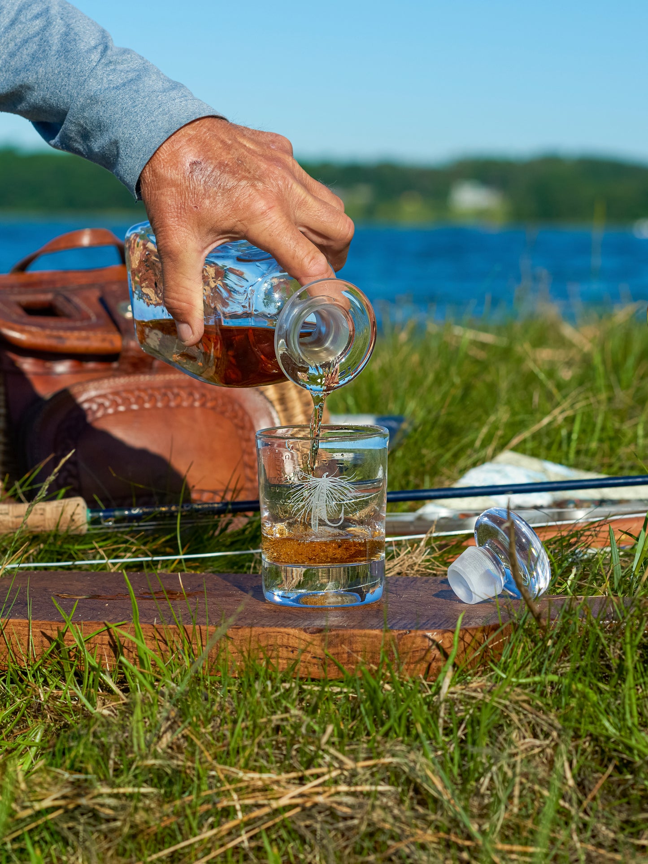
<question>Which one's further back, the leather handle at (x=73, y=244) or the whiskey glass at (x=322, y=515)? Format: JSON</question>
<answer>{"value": "leather handle"}</answer>
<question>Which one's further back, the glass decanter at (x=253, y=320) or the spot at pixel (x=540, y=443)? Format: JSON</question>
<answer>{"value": "spot at pixel (x=540, y=443)"}</answer>
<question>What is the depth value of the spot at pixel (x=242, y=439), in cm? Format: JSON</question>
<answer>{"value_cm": 99.9}</answer>
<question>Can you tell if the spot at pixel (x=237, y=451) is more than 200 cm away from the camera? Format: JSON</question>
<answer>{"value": false}</answer>
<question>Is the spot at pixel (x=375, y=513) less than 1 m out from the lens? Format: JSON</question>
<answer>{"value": true}</answer>
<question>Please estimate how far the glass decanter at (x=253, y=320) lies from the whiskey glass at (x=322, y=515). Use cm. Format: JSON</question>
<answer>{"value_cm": 13.0}</answer>
